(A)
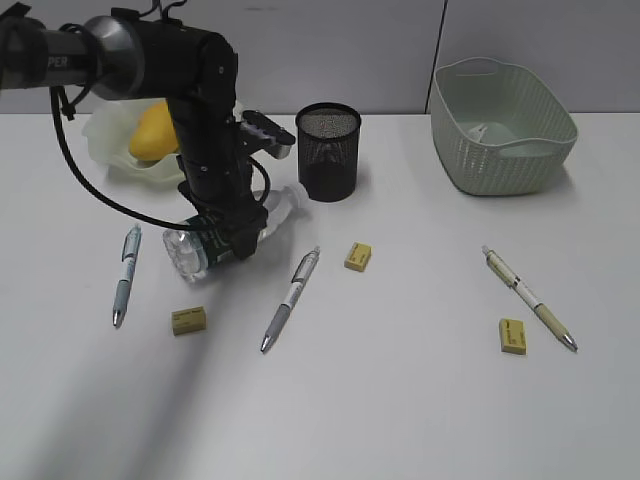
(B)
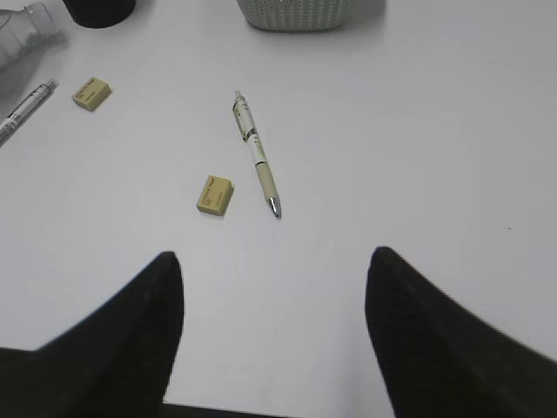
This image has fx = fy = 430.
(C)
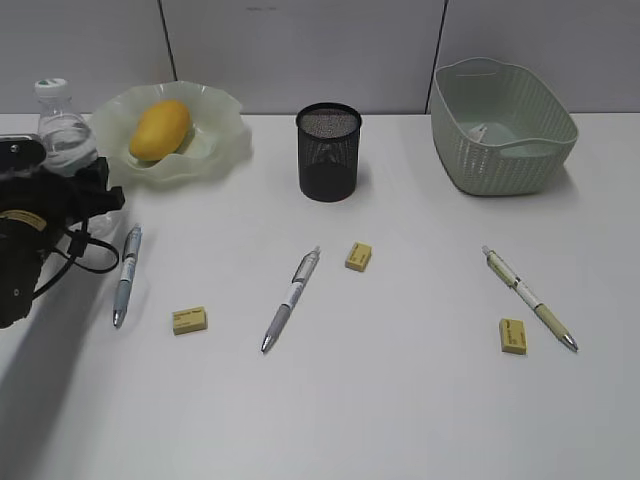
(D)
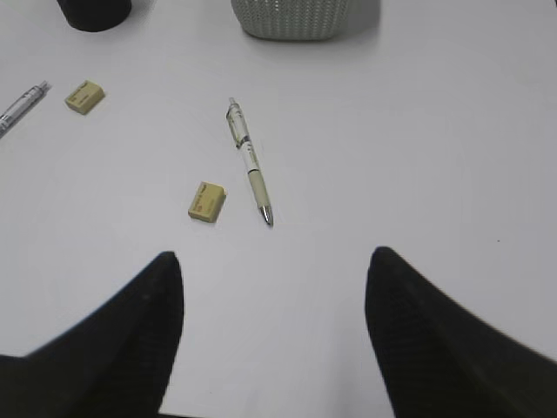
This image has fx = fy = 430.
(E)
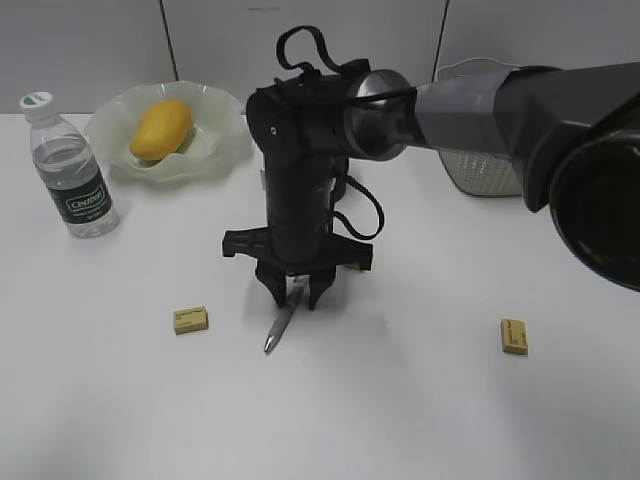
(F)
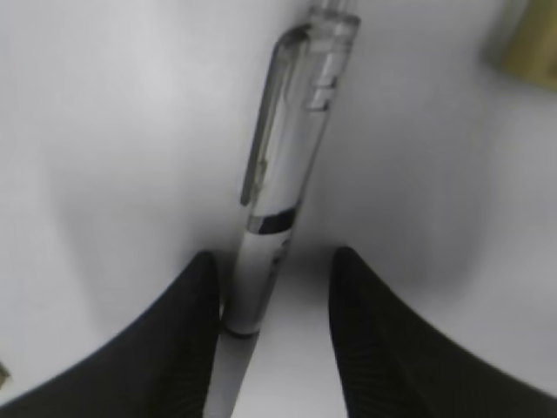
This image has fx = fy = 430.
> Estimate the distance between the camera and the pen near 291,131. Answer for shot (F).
Approximately 9.7 cm
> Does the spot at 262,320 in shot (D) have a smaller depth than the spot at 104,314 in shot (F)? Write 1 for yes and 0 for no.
0
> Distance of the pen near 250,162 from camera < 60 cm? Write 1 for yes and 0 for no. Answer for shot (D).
1
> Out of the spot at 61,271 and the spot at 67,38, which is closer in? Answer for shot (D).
The spot at 61,271
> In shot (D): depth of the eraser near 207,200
Approximately 37.0 cm
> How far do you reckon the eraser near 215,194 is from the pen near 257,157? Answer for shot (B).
Approximately 5.4 cm
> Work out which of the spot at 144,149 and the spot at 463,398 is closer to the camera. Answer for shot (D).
The spot at 463,398
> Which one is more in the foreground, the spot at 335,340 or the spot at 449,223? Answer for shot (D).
The spot at 335,340
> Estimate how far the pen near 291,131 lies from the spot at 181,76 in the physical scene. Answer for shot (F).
Approximately 2.8 cm
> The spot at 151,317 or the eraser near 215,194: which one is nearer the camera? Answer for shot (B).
The spot at 151,317
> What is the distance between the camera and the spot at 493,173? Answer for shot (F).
Approximately 10.8 cm
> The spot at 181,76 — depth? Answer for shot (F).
Approximately 9.7 cm
